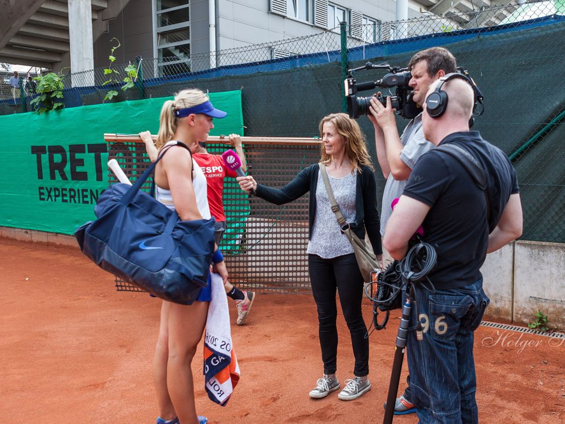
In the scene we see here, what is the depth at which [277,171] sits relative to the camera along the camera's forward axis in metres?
5.85

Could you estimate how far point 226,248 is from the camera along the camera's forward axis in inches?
236

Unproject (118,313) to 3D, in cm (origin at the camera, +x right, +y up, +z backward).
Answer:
(-175, -109, -587)

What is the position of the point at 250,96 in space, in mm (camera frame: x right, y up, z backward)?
(-401, 1486, -6782)

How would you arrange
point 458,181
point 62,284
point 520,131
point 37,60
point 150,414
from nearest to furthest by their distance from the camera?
1. point 458,181
2. point 150,414
3. point 520,131
4. point 62,284
5. point 37,60

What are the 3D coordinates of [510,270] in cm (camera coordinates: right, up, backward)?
(218, -56, -484)

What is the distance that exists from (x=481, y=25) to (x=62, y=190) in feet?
23.5

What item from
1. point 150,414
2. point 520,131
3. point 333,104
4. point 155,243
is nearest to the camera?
point 155,243

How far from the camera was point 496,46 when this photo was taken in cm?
491

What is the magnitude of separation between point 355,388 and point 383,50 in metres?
3.73

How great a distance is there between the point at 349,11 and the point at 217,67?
14.2 metres

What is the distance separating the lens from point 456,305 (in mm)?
2074

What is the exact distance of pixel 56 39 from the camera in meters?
20.7

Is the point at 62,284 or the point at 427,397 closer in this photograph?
the point at 427,397

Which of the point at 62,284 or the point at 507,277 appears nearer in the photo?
the point at 507,277

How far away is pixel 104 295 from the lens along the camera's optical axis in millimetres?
6620

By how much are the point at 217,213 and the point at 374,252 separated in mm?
1770

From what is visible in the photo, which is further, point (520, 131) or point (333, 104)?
point (333, 104)

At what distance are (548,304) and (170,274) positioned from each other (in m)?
3.67

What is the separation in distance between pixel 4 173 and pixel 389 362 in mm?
8900

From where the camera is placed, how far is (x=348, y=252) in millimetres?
3407

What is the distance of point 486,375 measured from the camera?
151 inches

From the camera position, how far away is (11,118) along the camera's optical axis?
396 inches
